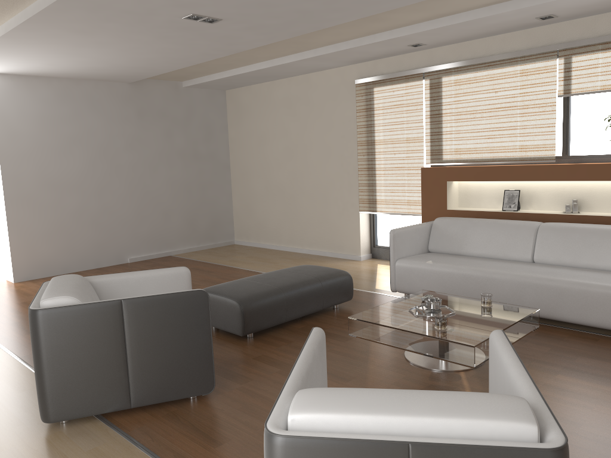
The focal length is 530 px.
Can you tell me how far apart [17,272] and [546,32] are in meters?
6.48

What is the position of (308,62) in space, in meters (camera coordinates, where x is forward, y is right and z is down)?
(6.38, 0.03, -2.01)

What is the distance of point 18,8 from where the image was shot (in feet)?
13.3

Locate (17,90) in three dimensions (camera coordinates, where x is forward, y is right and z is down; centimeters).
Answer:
(639, -348, -168)

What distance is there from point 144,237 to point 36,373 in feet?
16.8

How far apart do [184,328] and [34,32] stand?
124 inches

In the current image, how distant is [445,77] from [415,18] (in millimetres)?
1090

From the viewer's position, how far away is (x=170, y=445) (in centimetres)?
257

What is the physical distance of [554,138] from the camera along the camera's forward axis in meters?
5.05

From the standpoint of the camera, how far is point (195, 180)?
8.24 meters

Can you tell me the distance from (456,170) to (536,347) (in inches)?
100

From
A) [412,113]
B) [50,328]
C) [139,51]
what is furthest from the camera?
[412,113]

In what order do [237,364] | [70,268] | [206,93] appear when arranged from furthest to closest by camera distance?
[206,93] → [70,268] → [237,364]

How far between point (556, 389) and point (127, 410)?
242cm

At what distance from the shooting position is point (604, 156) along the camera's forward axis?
4986 mm

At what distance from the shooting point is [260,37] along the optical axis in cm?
501

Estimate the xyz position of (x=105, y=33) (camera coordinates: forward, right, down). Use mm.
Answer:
(4610, -1744, -1703)

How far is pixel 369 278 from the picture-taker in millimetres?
5931

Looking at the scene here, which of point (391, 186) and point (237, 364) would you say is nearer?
point (237, 364)

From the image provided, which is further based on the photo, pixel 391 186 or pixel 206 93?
pixel 206 93

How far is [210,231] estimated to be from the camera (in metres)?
8.50

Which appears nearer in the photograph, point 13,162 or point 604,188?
point 604,188

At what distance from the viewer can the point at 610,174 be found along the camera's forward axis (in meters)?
4.68
